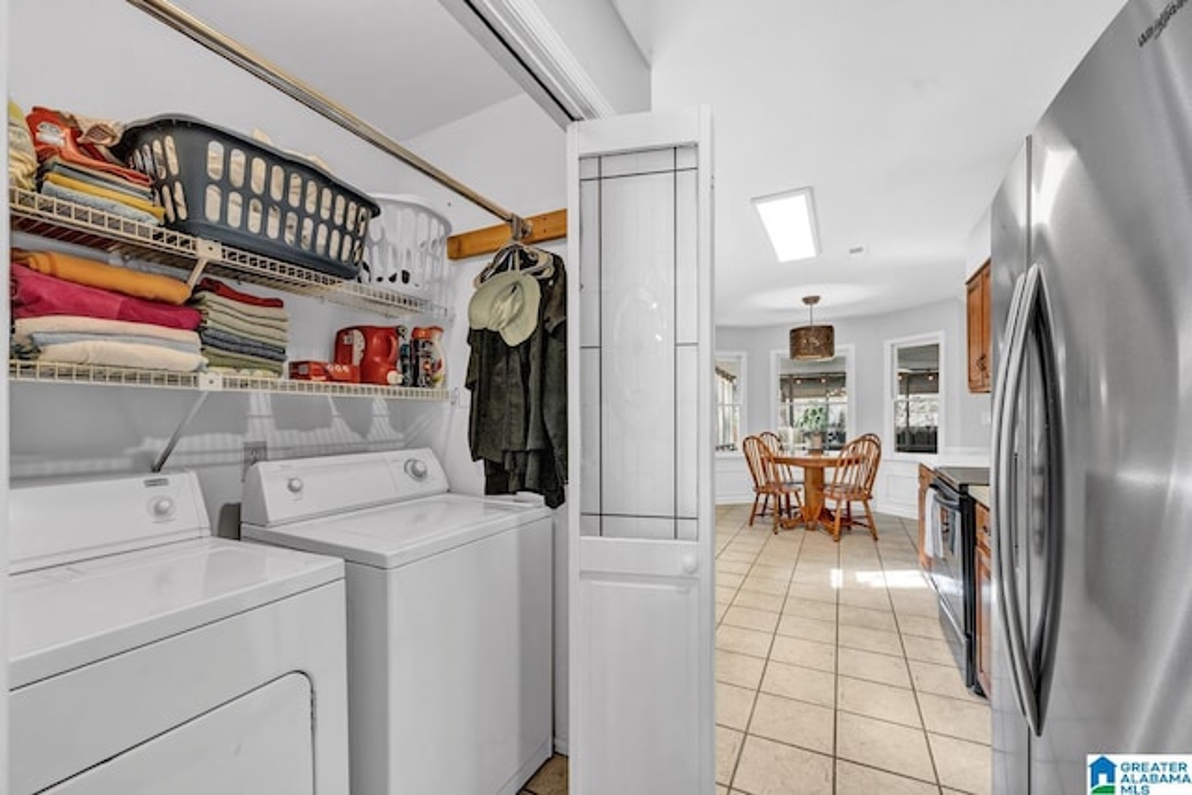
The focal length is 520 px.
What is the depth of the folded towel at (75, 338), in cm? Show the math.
Opposite edges: (28, 340), (198, 344)
Real span ≈ 38.6 cm
Span in pixels = √((198 - 28)² + (344 - 340)²) = 170 px
Depth = focal length × real span / span in pixels = 520 × 38.6 / 170 = 118.1 cm
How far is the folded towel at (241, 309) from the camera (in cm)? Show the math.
Opposite edges: (193, 305), (287, 312)
Real span ≈ 26.9 cm
Span in pixels = √((287 - 193)² + (312 - 305)²) = 94 px
Depth = focal length × real span / span in pixels = 520 × 26.9 / 94 = 148.8 cm
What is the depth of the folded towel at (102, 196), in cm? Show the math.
Opposite edges: (42, 181), (162, 216)
Real span ≈ 28.6 cm
Span in pixels = √((162 - 42)² + (216 - 181)²) = 125 px
Depth = focal length × real span / span in pixels = 520 × 28.6 / 125 = 119.0 cm
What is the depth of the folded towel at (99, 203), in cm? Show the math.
Opposite edges: (40, 187), (161, 220)
Real span ≈ 28.3 cm
Span in pixels = √((161 - 40)² + (220 - 187)²) = 125 px
Depth = focal length × real span / span in pixels = 520 × 28.3 / 125 = 117.7 cm
